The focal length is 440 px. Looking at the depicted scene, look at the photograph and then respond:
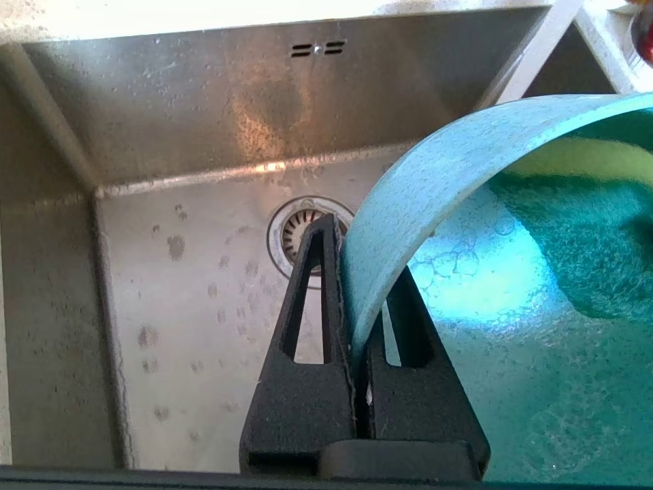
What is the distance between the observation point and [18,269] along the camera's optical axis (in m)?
0.26

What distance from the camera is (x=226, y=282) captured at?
474mm

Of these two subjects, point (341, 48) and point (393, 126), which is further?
point (393, 126)

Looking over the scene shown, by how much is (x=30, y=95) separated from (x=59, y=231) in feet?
0.35

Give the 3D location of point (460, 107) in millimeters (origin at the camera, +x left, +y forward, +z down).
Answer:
(-166, 559, -171)

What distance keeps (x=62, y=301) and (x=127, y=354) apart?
122 millimetres

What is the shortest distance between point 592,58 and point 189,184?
433 mm

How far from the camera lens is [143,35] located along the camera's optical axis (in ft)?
1.08

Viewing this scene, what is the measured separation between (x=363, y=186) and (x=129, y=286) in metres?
0.30

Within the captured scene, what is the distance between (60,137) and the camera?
15.03 inches

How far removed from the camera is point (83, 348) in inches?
13.76

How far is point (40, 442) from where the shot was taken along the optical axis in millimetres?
241

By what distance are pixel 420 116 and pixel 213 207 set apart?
275mm

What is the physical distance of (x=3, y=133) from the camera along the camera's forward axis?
27.8 cm

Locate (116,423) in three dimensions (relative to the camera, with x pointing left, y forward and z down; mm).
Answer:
(193, 392, 165)

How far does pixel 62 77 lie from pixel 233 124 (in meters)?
0.16

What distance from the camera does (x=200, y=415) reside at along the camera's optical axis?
42.6 cm

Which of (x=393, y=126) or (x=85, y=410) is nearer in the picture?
(x=85, y=410)

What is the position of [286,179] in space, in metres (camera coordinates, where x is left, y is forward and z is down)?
(0.049, 0.537, -0.080)

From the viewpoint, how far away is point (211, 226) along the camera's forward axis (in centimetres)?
49.3

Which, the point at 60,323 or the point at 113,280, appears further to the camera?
the point at 113,280
